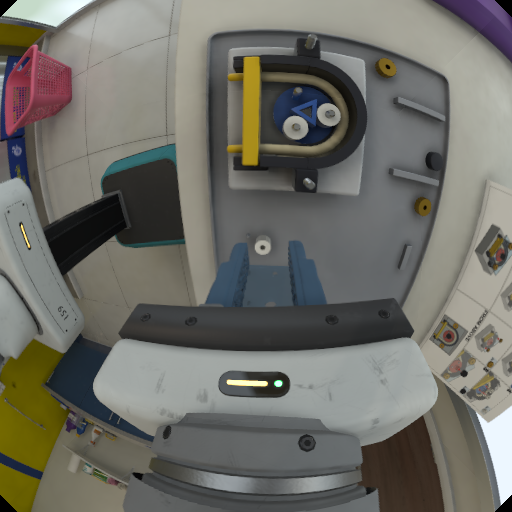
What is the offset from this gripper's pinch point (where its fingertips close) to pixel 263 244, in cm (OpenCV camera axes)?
(-0.1, -1.1, 8.6)

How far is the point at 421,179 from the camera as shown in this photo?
0.19 meters

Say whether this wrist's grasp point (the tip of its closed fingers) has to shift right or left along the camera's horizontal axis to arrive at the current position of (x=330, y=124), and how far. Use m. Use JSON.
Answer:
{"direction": "right", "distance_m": 0.048}

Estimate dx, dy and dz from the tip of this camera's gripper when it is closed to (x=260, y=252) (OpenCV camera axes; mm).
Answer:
(-4, -2, 91)

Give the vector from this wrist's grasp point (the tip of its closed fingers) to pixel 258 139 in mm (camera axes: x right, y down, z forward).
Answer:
(-8, -84, -23)

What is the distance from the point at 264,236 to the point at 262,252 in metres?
0.02

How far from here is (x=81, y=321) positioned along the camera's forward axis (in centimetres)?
31.0

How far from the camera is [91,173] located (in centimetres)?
97.2

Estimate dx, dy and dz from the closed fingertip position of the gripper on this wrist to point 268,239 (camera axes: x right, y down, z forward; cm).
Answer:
(0.5, -1.8, 9.2)

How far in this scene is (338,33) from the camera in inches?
5.17

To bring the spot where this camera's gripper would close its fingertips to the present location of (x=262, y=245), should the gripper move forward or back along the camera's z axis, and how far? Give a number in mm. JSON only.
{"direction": "forward", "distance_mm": 100}

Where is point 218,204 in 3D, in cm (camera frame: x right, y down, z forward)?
(-4.5, -6.2, 24.5)

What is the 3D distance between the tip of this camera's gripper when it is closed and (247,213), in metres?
0.10

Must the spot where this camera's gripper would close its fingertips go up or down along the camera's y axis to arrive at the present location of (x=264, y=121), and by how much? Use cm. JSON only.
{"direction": "up", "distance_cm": 11.2}

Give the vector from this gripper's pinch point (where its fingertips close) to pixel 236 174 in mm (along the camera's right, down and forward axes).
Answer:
(-27, -71, 16)

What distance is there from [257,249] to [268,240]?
17 mm

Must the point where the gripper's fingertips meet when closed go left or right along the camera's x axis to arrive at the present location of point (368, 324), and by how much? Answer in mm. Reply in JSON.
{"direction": "right", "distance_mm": 29}

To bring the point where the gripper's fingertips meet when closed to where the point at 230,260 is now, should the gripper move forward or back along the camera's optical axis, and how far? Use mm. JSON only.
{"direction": "back", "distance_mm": 27}

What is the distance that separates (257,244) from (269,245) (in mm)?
14

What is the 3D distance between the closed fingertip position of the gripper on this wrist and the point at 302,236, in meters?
0.11
